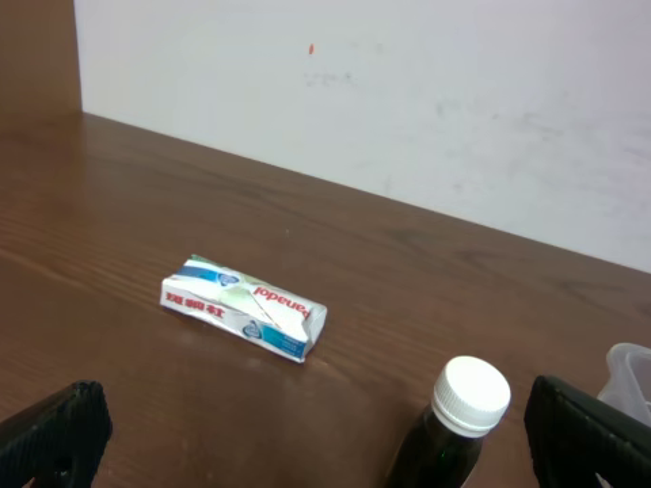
[request] How far from the camera would you say the spot at pixel [479, 246] is? Tell me briefly.
[reply] Close to 55 cm.
[request] Length of the straight line joining the spot at pixel [479, 246] and the spot at pixel [244, 452]? Tell me briefly.
[reply] Estimated: 39 cm.
[request] Out of the spot at pixel [179, 395] and the spot at pixel [202, 148], which one is the farther away? Answer in a sentence.
[reply] It would be the spot at pixel [202, 148].
[request] What's the distance from my viewpoint to the spot at pixel [194, 381]? Tell me briefly.
[reply] About 30 cm.
[request] From the viewpoint of this shot, is the spot at pixel [34, 354] under 20 cm away? Answer yes or no.
[reply] no
